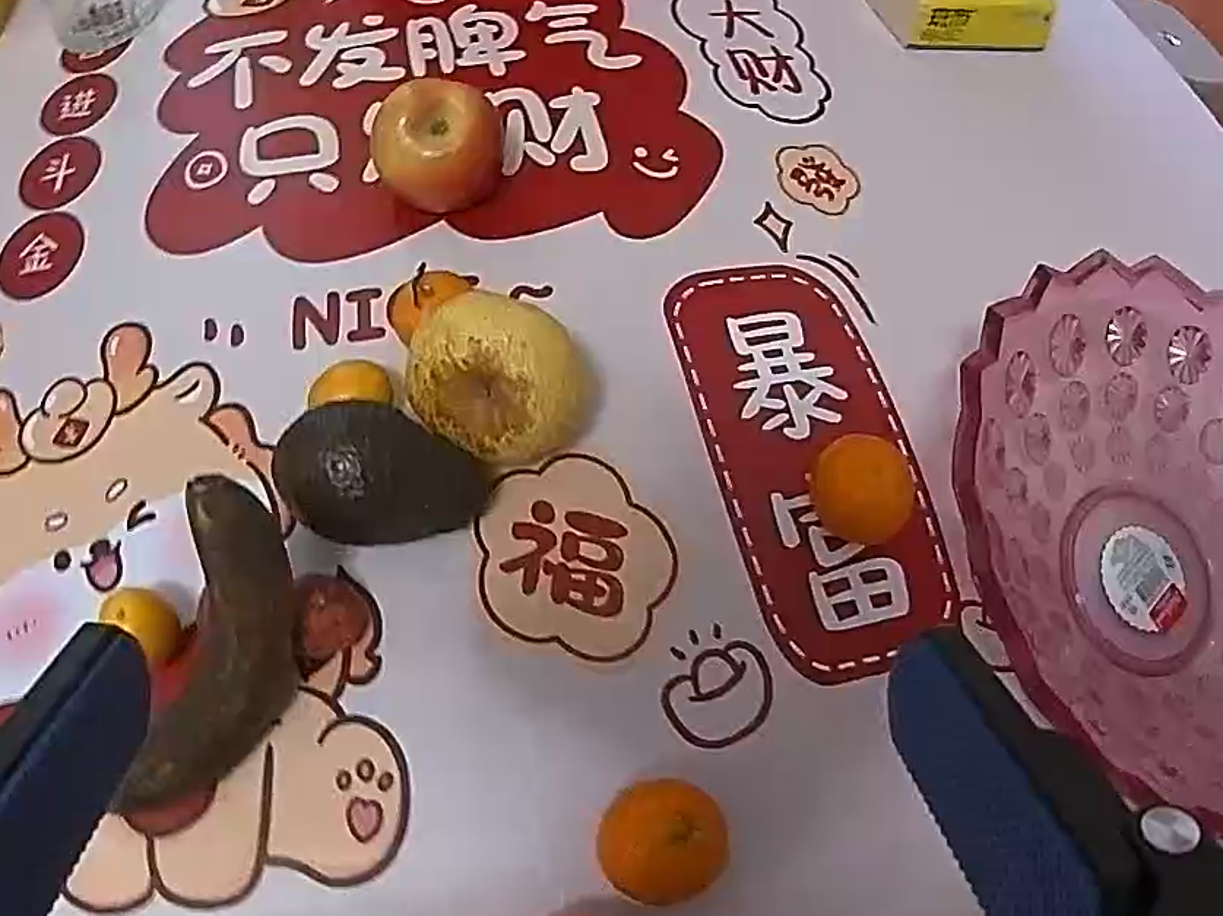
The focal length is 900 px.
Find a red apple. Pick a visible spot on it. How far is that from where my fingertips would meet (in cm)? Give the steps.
Where the fingertips would meet: pixel (506, 615), depth ≈ 13.1 cm
Red apple: pixel (431, 143), depth ≈ 42.3 cm
Ahead = object depth - fingertip depth = 42.3 - 13.1 = 29.2 cm
Right of the fingertips ≈ -3.7 cm
Down from the fingertips ≈ -14.9 cm
Straight-line distance = √(ahead² + right² + down²) = √(29.2² + (-3.7)² + (-14.9)²) = 33.0 cm
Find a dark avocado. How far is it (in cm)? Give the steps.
Pixel: (373, 476)
Edge pixels: (291, 425), (450, 532)
Apparent size = √((450 - 291)² + (532 - 425)²) = 192 px
Actual size ≈ 7.2 cm
Distance = focal length × actual size / apparent size = 900 × 7.2 / 192 = 33.8 cm
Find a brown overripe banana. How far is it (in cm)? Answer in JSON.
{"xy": [219, 636], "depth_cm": 28.7}
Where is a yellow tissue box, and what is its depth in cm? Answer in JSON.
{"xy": [962, 0], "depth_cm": 51.8}
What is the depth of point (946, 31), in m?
0.537
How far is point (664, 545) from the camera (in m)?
0.358
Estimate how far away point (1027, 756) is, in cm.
7.7
